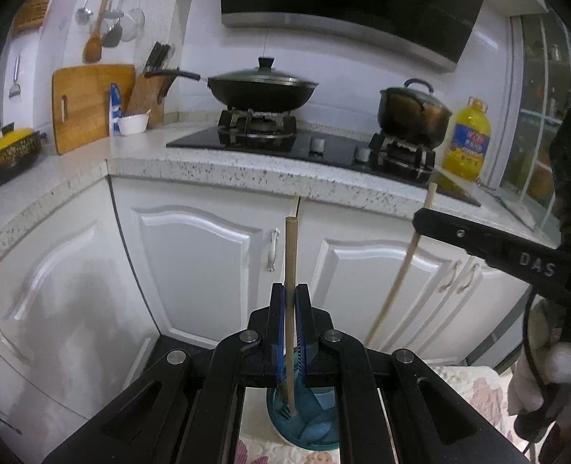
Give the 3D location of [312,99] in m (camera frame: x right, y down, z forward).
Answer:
(0.105, -0.514, 0.793)

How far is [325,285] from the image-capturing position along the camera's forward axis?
52.1 centimetres

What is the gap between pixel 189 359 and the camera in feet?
0.21

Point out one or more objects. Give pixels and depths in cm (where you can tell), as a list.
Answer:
- knife block [149, 91]: 59.4 cm
- patterned cloth [283, 461]
- cutting board [86, 102]
- wok [260, 91]: 49.2 cm
- oil bottle [466, 139]: 64.0 cm
- speckled counter [252, 170]: 37.0 cm

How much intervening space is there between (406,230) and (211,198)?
1.269 ft

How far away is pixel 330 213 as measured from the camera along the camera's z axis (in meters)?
0.42

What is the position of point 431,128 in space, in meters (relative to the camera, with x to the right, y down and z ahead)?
(0.393, -0.282, 0.492)

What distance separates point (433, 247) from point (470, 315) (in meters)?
0.39

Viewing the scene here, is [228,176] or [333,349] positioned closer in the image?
[333,349]

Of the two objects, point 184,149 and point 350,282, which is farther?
point 350,282

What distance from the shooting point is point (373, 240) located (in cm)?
44.5

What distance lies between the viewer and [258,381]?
0.07 meters

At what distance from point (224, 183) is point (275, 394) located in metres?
0.33

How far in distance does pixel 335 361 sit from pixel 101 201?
57.2cm

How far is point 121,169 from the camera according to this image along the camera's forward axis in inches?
15.26

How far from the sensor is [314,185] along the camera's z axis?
37.3 cm

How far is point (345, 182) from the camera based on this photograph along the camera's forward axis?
0.36 m

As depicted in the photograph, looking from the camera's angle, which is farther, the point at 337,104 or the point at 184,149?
the point at 337,104
